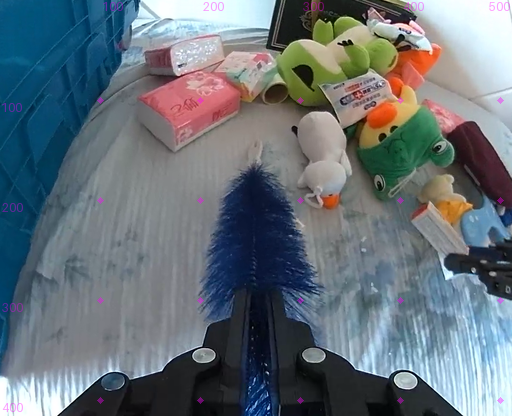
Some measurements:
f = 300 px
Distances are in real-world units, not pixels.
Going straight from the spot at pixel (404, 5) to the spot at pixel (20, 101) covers 671 mm.
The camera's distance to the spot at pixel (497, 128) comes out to 637 mm.
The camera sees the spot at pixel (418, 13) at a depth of 536 mm.
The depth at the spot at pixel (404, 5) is 460 mm.
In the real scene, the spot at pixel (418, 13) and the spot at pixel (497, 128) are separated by 408 mm, point to point.
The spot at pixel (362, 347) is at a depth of 282 mm.
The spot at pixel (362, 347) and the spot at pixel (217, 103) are 348 mm apart.
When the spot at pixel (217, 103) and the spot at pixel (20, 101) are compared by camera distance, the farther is the spot at pixel (217, 103).
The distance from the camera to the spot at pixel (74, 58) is 231 mm.
